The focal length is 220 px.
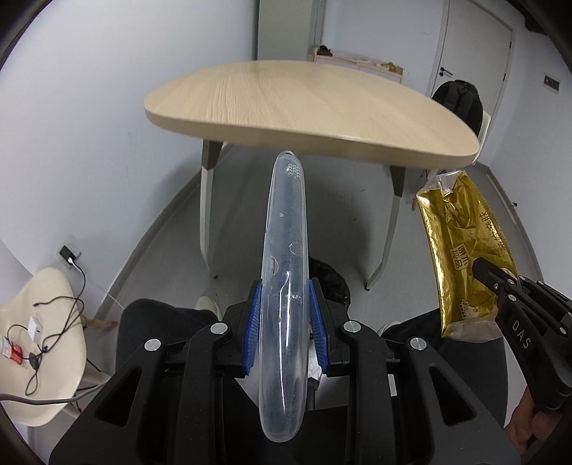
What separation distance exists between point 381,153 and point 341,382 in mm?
765

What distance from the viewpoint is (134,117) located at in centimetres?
63.9

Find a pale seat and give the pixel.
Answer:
(61,371)

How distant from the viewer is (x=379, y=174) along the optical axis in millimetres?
1476

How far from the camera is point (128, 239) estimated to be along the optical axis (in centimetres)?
82.8

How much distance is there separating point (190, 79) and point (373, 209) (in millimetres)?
1133

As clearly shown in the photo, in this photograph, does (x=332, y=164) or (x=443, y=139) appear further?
(x=332, y=164)

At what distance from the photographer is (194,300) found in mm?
824

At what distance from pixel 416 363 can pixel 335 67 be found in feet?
2.92

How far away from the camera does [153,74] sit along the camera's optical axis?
0.61m

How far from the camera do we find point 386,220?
1.17m

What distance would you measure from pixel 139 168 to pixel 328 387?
1157 mm

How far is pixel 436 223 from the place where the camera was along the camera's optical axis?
177mm

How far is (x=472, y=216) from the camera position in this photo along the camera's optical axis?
5.82 inches

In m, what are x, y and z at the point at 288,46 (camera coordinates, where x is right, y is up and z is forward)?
(0.036, 1.342, 1.137)

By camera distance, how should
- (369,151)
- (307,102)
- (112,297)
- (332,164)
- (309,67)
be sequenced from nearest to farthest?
(369,151), (307,102), (309,67), (112,297), (332,164)

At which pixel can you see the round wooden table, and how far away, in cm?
[310,103], 25.1 cm

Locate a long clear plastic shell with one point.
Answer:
(286, 279)

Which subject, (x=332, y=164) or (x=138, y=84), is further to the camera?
(x=332, y=164)

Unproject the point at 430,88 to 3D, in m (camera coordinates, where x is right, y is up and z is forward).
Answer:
(1.592, 1.588, 1.579)
